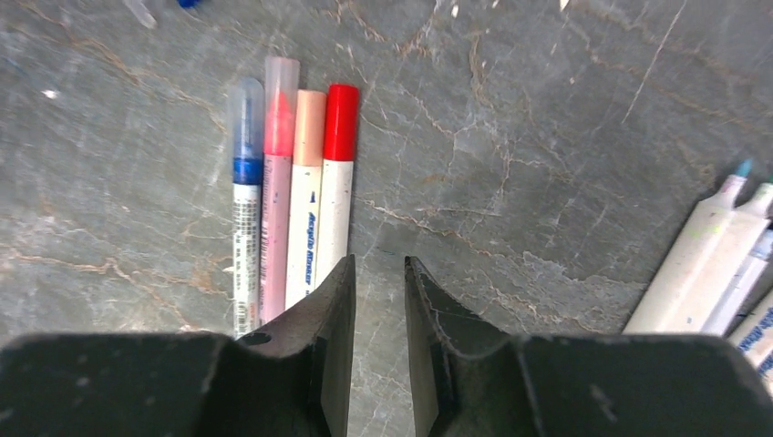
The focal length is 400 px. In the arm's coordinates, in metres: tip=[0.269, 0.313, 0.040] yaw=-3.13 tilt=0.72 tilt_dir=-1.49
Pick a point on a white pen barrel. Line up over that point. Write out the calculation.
White pen barrel: at (307, 175)
Going straight down, the gripper lands at: (384, 246)
Gap right in the picture ≈ -0.031 m
Gap up in the picture ≈ 0.032 m
Picture right, in the arm's axes = (cos(yaw), sin(yaw)) = (cos(-3.13), sin(-3.13)) = (-1.000, -0.012)
Picture up, in the arm's axes = (-sin(yaw), cos(yaw)) = (0.012, -1.000)
Move = gap right × picture right + gap up × picture up = -0.031 × (-1.000, -0.012) + 0.032 × (0.012, -1.000) = (0.031, -0.032) m
Goal = tip + move = (0.269, 0.313) + (0.031, -0.032) = (0.300, 0.281) m
Length of the move = √(0.031² + (-0.032)²) = 0.045 m
Lined up to begin with (within 0.02 m)? 0.045 ≥ 0.02, so no
